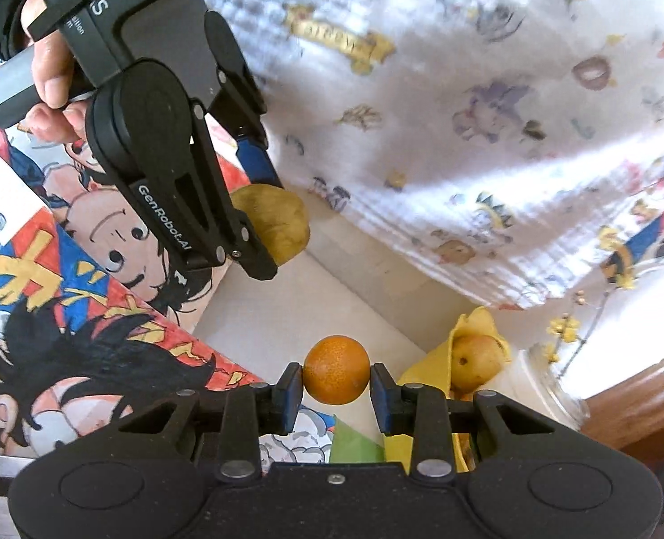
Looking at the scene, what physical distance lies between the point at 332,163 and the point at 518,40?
0.164 meters

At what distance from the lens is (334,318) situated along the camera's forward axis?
305 millimetres

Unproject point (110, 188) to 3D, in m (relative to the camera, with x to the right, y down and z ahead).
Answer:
(-0.169, -0.065, 0.211)

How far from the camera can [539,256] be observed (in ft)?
0.807

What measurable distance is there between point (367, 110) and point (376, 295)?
0.192 metres

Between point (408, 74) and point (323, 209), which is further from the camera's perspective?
point (323, 209)

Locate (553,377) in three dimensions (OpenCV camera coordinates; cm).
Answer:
(16.3, 7.7, 19.8)

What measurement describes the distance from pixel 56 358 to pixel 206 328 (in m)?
0.106

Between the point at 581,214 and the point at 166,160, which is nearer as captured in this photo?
the point at 166,160

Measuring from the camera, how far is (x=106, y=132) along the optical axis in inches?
3.03

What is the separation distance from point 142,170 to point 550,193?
25.6 cm

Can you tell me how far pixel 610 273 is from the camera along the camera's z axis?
243 millimetres

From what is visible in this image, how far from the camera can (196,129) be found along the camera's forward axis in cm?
12.0

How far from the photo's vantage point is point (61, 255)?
0.522 ft

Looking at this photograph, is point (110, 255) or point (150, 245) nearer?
point (110, 255)

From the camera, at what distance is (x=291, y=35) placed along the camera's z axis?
17.0cm

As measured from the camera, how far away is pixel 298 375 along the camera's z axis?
0.129m

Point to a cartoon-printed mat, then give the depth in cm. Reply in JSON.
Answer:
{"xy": [64, 270], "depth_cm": 15.8}
